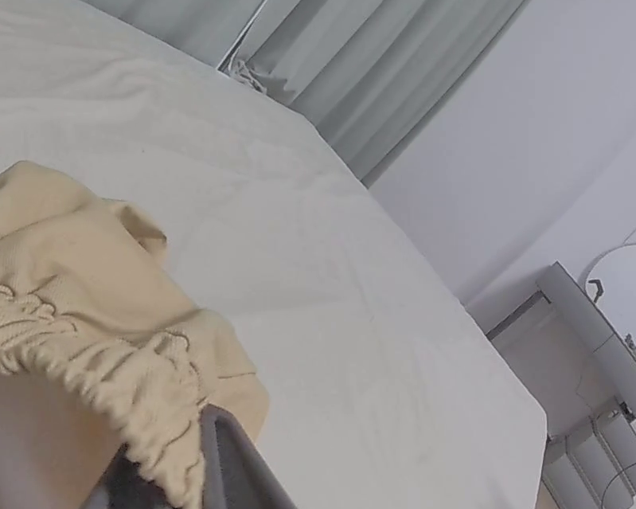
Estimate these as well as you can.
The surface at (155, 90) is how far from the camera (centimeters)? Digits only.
70.7
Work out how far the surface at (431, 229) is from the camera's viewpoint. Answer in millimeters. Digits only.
2431
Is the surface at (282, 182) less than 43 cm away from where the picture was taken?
no
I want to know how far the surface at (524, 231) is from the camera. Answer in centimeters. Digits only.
232.0
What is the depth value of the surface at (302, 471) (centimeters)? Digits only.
35.5
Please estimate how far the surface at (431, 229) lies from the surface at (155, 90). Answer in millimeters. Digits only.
1976
